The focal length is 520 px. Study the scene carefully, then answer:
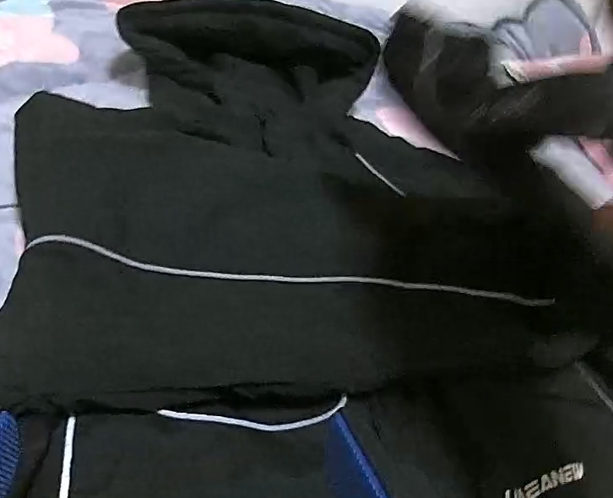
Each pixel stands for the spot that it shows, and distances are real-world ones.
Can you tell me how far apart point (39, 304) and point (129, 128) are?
0.573ft

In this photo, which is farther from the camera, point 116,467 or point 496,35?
point 496,35

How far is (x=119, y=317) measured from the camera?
0.239m

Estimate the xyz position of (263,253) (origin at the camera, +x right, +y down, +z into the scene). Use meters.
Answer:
(-0.025, 0.003, 0.307)

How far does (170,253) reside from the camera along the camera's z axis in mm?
283

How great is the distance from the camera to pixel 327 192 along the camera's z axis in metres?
0.372

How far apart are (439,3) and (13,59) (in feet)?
2.857

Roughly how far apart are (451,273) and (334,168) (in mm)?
135

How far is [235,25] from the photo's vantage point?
0.509m

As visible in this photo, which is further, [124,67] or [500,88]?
[124,67]

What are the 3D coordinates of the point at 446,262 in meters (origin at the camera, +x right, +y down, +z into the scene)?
(0.098, 0.009, 0.356)

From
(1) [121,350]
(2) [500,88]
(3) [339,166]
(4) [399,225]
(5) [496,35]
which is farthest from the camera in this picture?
(5) [496,35]

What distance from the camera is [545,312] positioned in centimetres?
36.6

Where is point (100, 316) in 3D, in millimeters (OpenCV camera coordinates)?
(-98, 32, 235)

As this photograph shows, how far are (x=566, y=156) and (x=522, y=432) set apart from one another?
0.584 metres

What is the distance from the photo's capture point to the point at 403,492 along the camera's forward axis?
8.4 cm

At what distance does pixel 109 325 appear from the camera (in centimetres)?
23.4

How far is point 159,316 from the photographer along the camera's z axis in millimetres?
250

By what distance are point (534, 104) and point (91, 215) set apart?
0.236m

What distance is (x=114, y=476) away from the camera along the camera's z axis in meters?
0.180

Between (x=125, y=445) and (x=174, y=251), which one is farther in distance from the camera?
(x=174, y=251)

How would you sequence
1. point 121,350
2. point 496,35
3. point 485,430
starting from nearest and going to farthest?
point 121,350 → point 485,430 → point 496,35

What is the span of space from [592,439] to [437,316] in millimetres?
135
